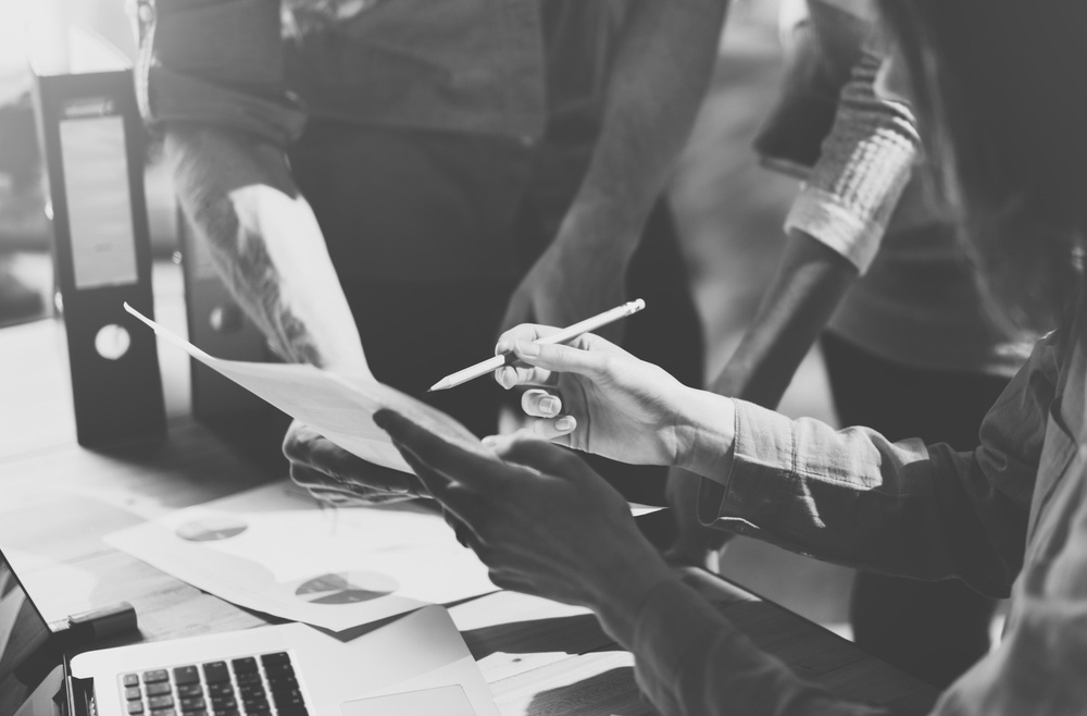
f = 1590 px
Q1. what length is the paper on desk located at 311,556
(Unit: cm) Write numbers in words.
A1. twenty-nine centimetres

Q2. How far apart, point to point, are the dark trousers located at 490,231 and the paper on desk located at 311,556 (cm)? Write numbers in words.
A2. forty-two centimetres

